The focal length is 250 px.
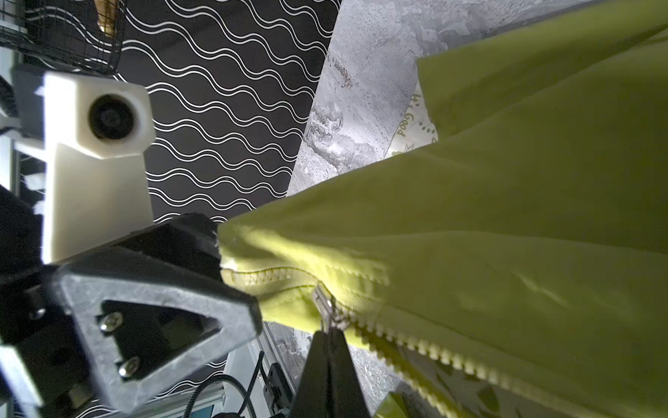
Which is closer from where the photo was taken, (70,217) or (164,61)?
(70,217)

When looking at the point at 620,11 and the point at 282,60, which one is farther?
the point at 282,60

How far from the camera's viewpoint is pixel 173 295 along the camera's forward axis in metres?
0.097

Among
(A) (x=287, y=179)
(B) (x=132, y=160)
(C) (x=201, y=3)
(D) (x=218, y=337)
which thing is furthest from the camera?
(A) (x=287, y=179)

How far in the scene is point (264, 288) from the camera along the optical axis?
120mm

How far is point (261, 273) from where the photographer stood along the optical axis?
118 millimetres

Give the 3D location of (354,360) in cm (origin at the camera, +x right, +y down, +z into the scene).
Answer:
(2.6, 18.1, 33.1)

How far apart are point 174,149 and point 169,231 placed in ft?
1.158

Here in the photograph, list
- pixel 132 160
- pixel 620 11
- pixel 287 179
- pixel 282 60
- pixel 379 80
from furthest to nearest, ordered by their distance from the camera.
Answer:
pixel 287 179, pixel 282 60, pixel 379 80, pixel 620 11, pixel 132 160

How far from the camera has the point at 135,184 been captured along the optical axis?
13.8cm

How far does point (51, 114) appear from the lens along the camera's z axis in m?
0.101

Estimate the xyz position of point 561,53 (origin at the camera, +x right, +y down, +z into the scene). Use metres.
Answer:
(0.166, -0.106, 0.184)

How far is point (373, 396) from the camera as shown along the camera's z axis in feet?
0.998

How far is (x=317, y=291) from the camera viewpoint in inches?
4.32

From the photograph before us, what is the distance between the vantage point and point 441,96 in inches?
9.51

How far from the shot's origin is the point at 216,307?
97 mm

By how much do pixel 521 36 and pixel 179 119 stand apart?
0.461 meters

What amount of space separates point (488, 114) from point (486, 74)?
0.103 ft

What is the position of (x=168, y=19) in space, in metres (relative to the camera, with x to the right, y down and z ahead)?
(-0.246, -0.265, 0.362)

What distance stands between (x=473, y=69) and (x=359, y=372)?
0.335m

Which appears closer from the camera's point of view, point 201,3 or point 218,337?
point 218,337

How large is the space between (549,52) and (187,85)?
1.518 ft

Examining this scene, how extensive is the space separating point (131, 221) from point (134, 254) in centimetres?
4.3
